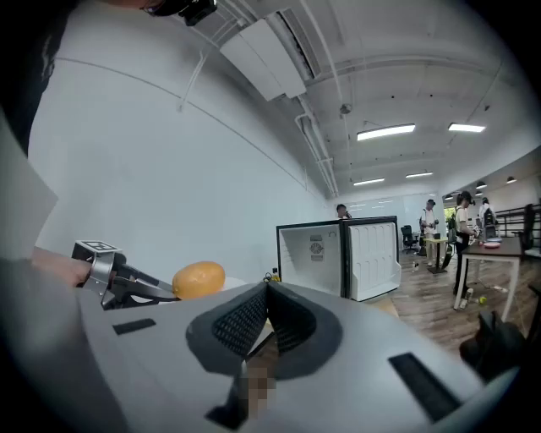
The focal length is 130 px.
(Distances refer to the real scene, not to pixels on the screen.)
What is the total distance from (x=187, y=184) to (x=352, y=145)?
303.4cm

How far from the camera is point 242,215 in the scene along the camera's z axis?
37.72 inches

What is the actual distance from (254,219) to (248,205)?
0.424 ft

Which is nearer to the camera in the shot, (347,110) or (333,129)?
(347,110)

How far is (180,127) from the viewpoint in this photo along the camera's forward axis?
567 millimetres

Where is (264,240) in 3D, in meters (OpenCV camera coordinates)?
(-0.063, 0.220, 1.154)

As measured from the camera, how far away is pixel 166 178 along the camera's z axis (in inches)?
20.47

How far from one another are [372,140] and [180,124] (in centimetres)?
312.3

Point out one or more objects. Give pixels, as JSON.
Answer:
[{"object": "food", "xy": [199, 279]}]

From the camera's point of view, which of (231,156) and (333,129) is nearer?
(231,156)

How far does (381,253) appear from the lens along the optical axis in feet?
1.674

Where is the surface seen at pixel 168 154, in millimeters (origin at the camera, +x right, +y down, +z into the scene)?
(-538, -328, 525)

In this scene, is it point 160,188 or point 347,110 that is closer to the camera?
point 160,188

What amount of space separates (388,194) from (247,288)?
15.430ft

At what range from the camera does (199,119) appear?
2.198 feet

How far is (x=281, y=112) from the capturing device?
1.670m

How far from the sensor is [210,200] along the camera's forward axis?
742mm

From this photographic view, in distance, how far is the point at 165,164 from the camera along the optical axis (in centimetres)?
51.3
